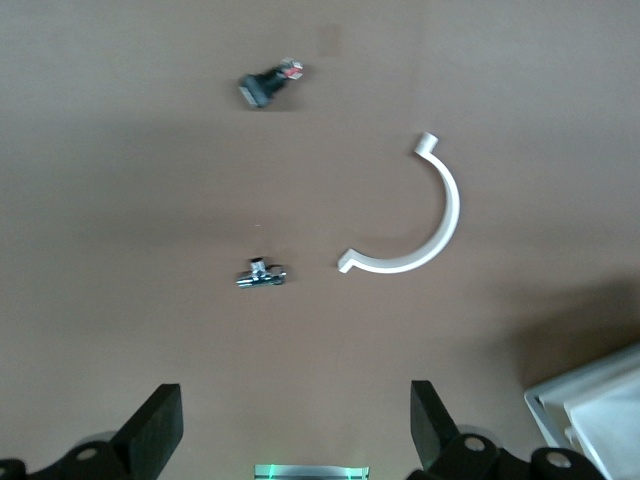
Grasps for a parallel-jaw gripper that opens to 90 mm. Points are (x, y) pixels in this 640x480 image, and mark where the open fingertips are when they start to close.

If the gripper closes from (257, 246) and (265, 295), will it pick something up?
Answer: Yes

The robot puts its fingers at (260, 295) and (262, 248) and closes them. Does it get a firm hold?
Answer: Yes

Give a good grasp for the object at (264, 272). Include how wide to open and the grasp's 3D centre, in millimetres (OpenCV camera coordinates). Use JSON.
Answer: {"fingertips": [[258, 250], [263, 292]], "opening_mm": 60, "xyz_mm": [-81, 36, 505]}

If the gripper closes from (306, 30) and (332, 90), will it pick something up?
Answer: No

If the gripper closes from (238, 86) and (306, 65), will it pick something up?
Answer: Yes

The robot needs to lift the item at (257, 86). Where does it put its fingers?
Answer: [[257, 66], [274, 107]]

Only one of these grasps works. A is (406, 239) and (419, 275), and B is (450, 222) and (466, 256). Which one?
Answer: A

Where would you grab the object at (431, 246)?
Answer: [[427, 232], [447, 244]]

